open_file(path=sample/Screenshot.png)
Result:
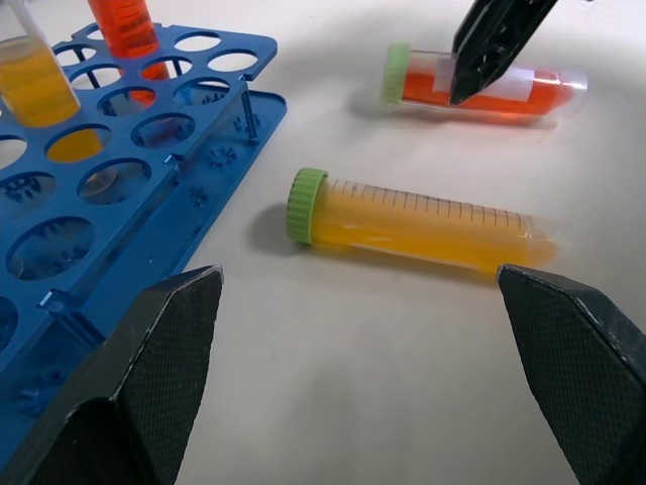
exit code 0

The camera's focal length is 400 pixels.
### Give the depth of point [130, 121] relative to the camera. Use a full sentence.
Point [130, 121] is at a depth of 180 mm.

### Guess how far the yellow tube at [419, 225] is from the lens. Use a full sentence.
The camera is separated from the yellow tube at [419, 225] by 167 mm.

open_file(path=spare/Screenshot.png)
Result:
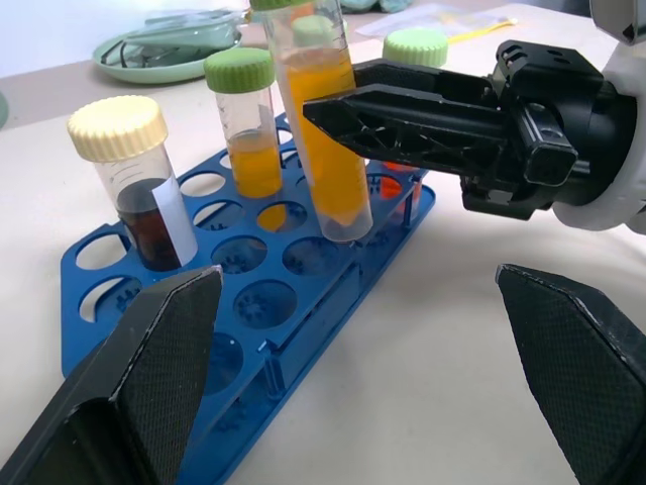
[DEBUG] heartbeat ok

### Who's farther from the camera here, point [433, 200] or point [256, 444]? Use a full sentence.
Between point [433, 200] and point [256, 444], the more distant from the lens is point [433, 200].

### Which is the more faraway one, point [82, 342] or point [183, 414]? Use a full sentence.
Ranking point [82, 342] and point [183, 414] by depth, the farther comes out as point [82, 342].

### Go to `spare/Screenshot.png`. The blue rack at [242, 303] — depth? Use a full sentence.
The blue rack at [242, 303] has a depth from the camera of 175 mm.

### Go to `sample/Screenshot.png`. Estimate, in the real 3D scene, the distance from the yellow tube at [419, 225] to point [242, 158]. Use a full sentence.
The actual distance between the yellow tube at [419, 225] and point [242, 158] is close to 112 mm.

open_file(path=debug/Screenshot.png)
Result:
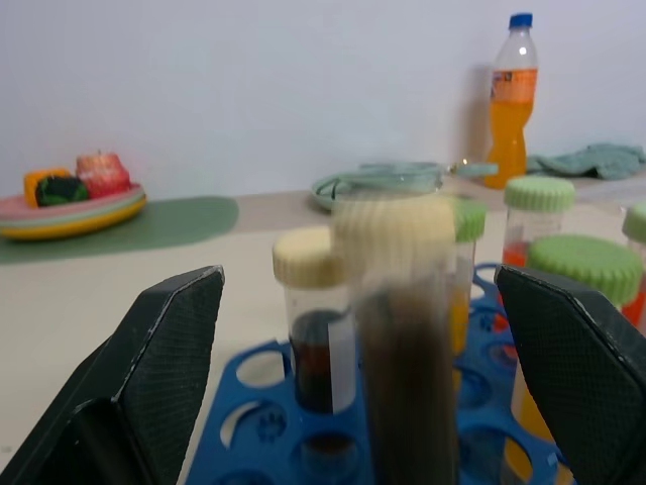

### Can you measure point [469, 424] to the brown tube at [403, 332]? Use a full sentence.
Point [469, 424] and the brown tube at [403, 332] are 90 mm apart.

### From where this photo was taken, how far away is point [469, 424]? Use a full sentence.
Point [469, 424] has a depth from the camera of 155 mm.

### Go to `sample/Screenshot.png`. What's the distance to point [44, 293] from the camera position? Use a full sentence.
The depth at point [44, 293] is 118 mm.

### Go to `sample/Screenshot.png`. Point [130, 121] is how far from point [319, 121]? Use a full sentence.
Between point [319, 121] and point [130, 121], the distance is 113 mm.

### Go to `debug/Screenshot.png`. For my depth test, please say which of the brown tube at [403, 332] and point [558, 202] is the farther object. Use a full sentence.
Given the brown tube at [403, 332] and point [558, 202], the farther one from the lens is point [558, 202].

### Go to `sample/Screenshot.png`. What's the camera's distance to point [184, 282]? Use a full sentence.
Point [184, 282] sits 80 mm from the camera.

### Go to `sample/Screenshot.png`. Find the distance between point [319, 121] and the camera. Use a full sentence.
Looking through the camera, point [319, 121] is about 252 mm away.

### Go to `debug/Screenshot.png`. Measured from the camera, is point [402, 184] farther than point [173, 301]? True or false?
true

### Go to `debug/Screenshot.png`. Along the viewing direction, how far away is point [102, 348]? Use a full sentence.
Seen from the camera, point [102, 348] lies at a depth of 67 mm.

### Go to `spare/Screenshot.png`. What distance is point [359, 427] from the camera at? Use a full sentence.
From where the picture was taken, point [359, 427] is about 172 mm away.

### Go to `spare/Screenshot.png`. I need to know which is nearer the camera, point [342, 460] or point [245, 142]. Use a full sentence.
Between point [342, 460] and point [245, 142], the one that comes first in depth is point [342, 460].

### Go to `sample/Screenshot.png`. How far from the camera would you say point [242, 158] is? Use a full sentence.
The z-distance from the camera to point [242, 158] is 226 mm.

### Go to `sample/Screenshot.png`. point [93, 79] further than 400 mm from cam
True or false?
false

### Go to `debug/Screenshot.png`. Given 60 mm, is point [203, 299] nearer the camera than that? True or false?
false

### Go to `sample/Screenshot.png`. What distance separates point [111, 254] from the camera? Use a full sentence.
Point [111, 254] has a depth from the camera of 135 mm.

